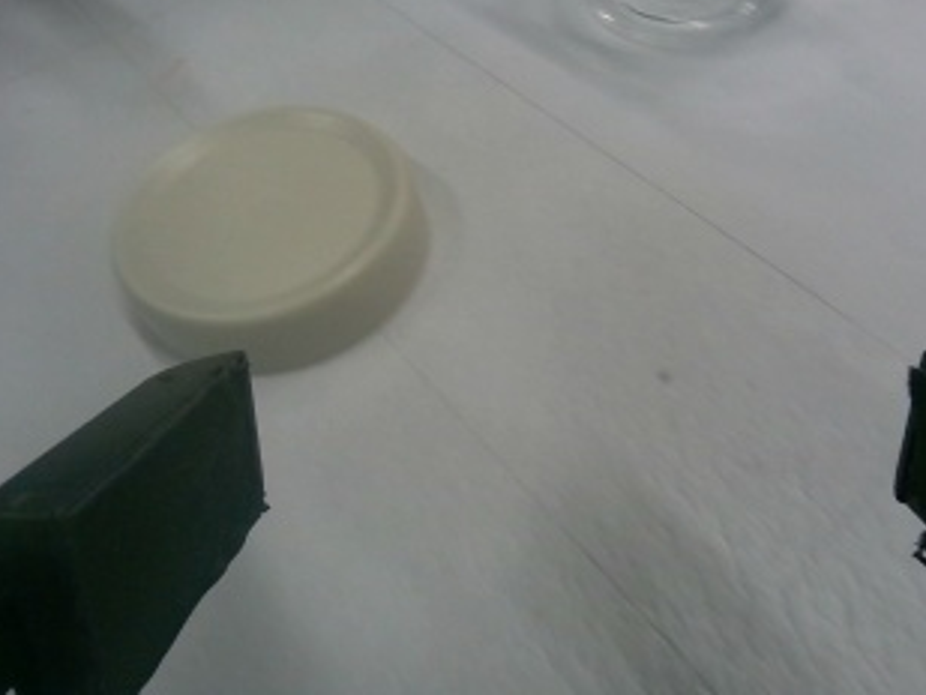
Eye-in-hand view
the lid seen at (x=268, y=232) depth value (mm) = 171
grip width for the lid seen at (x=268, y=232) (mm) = 76
